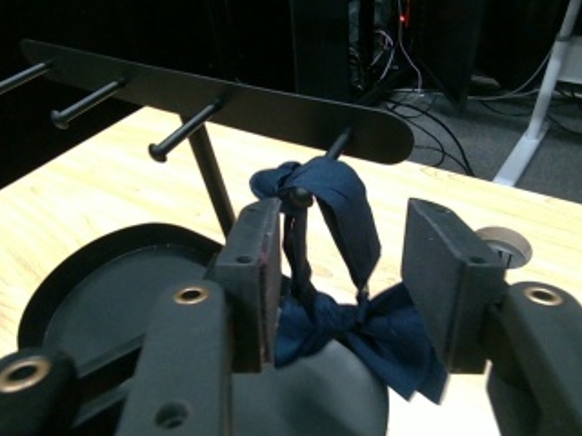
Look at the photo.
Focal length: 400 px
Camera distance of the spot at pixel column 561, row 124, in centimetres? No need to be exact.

roughly 152 centimeters

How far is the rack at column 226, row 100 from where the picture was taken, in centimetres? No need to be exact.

roughly 18 centimeters

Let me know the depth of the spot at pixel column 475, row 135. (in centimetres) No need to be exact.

roughly 154 centimeters

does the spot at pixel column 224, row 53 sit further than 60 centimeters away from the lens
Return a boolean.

true

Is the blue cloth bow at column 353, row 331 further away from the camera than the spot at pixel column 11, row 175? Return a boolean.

false

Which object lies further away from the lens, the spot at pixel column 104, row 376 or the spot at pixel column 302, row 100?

the spot at pixel column 302, row 100

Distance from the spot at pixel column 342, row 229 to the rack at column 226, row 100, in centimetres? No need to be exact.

roughly 8 centimeters

